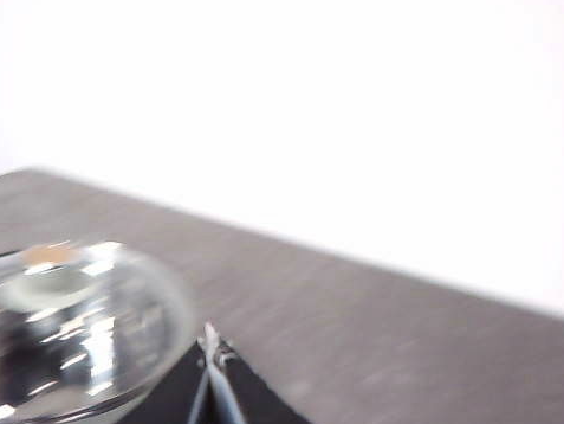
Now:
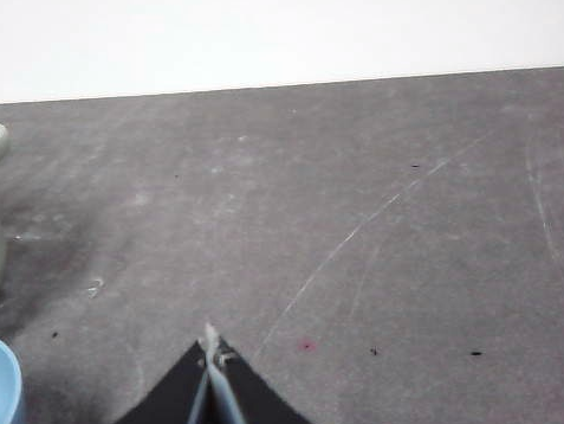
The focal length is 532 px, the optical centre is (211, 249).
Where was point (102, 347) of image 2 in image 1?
out of view
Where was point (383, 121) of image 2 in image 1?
[551, 374]
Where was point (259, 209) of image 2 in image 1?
out of view
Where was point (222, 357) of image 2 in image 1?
on the gripper
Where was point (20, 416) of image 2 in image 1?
out of view
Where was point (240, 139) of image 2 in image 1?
[406, 342]
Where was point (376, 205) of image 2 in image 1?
out of view
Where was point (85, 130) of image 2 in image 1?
[270, 276]
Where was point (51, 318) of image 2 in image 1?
out of view
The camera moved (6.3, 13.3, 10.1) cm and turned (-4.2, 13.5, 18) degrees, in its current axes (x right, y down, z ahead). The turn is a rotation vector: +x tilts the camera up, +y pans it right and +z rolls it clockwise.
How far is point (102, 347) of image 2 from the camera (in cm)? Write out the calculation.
Match in image 1: out of view, so can't triangulate
Estimated depth ≈ 33.0 cm
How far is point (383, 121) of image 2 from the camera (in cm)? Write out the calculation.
Match in image 1: (551, 374)
Lens distortion: small
Corrected for the turn = (551, 374) rotated by (4.2, -13.5, -18) degrees = (408, 243)
Disparity in y = 243 - 121 = 122 px
Pixels from centre = 243 - 249 = -6 px
Depth = (focal length × move down - pixels from centre × move ahead) / disparity = (532 × 13.3 - (-6) × 10.1) / 122 = (7075.6 - (-60.6)) / 122 = 7136.2 / 122 = 58.5 cm
